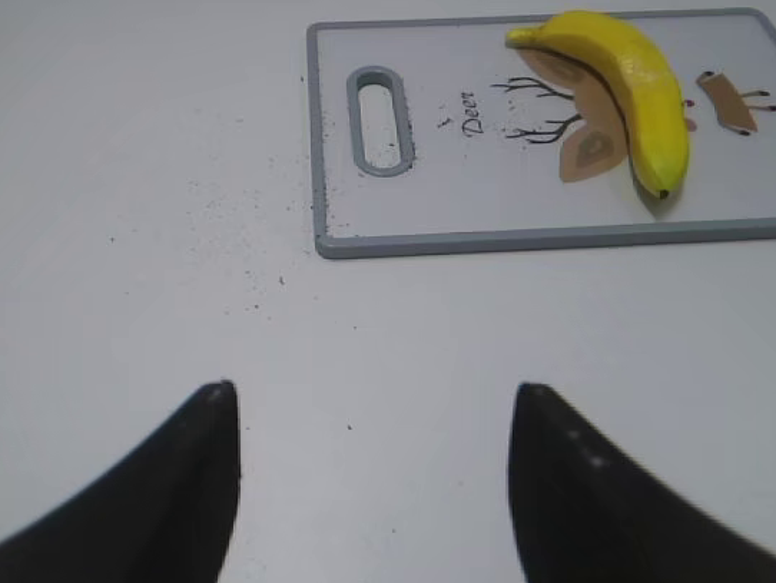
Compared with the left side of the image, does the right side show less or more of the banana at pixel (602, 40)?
more
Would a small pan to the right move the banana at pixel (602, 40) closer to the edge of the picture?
no
